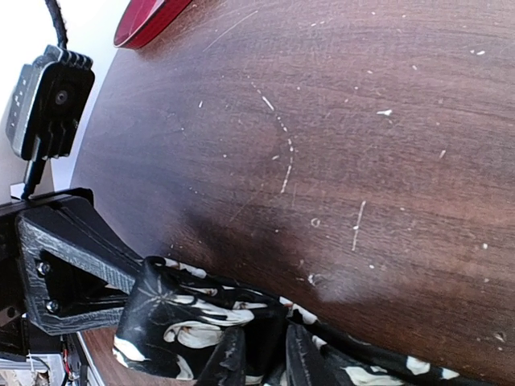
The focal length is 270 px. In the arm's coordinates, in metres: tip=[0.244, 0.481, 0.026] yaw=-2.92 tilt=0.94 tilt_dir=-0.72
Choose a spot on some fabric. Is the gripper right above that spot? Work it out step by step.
Fabric: at (183, 313)
Going straight down, the gripper lands at: (265, 338)
Error right in the picture ~ -0.010 m
Error up in the picture ~ 0.011 m
Picture right, in the arm's axes = (cos(yaw), sin(yaw)) = (cos(-2.92), sin(-2.92)) = (-0.976, -0.220)
Picture up, in the arm's axes = (-sin(yaw), cos(yaw)) = (0.220, -0.976)
Move = error right * picture right + error up * picture up = -0.010 * (-0.976, -0.220) + 0.011 * (0.220, -0.976) = (0.012, -0.009) m
New position = tip + move = (0.244, 0.481) + (0.012, -0.009) = (0.256, 0.472) m
Distance to move = sqrt(0.012**2 + (-0.009)**2) = 0.015 m
Lined up (within 0.02 m)? 0.015 < 0.02, so yes
